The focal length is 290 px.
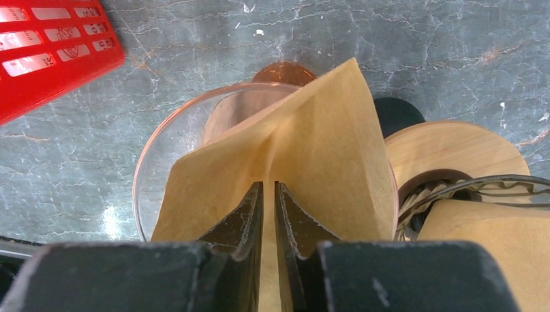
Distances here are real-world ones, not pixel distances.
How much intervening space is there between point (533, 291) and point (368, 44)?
235 millimetres

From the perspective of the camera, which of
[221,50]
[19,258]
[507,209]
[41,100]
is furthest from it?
[19,258]

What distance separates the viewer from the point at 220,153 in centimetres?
12.7

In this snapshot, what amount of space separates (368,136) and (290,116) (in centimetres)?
3.4

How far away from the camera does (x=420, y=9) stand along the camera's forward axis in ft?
0.914

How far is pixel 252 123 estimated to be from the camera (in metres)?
0.123

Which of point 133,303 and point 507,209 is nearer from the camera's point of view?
point 133,303

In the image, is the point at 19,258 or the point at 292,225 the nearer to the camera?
the point at 292,225

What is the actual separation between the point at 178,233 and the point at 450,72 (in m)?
0.306

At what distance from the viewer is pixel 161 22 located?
0.981 ft

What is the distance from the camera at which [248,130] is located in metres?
0.124

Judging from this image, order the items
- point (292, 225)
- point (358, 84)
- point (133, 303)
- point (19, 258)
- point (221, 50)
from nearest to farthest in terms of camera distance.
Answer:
1. point (133, 303)
2. point (292, 225)
3. point (358, 84)
4. point (221, 50)
5. point (19, 258)

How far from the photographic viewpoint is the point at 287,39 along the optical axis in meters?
0.298

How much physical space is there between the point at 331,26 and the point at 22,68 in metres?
0.251

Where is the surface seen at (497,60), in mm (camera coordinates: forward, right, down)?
(292, 222, -96)

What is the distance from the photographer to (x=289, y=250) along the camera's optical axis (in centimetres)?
7.0

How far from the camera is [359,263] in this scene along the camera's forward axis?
0.106 ft

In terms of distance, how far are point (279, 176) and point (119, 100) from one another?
27.9 centimetres

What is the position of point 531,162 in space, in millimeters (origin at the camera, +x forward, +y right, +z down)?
(334, 293, 8)

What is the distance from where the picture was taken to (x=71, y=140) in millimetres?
365

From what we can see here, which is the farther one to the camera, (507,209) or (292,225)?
(507,209)

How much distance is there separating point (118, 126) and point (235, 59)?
0.551ft

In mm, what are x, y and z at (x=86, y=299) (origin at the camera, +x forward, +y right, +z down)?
(30, -19, 15)
